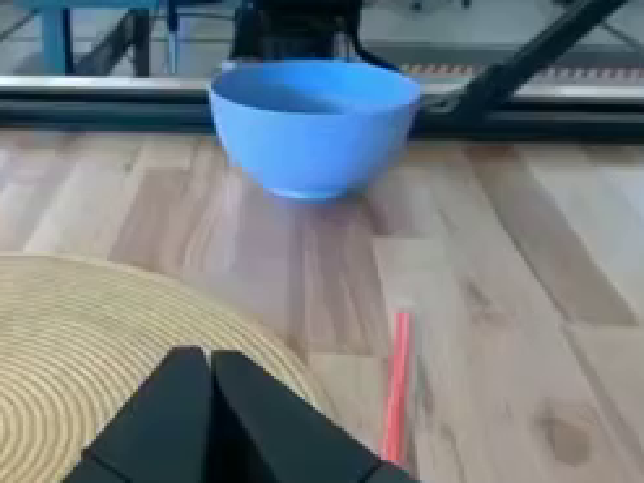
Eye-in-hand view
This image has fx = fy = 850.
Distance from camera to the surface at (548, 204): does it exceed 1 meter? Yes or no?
no
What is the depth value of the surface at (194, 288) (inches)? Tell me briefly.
Relative to the camera, the surface at (194, 288) sits at a depth of 19.2 inches.
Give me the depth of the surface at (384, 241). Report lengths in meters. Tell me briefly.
The distance from the camera to the surface at (384, 241) is 0.569 meters.
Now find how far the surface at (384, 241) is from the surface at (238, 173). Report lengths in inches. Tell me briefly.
From the surface at (238, 173) to the surface at (384, 241) it is 6.0 inches.
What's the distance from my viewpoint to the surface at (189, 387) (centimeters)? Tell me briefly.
The estimated depth of the surface at (189, 387) from the camera is 9.1 centimeters.
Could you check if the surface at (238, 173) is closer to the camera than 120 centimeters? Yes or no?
yes
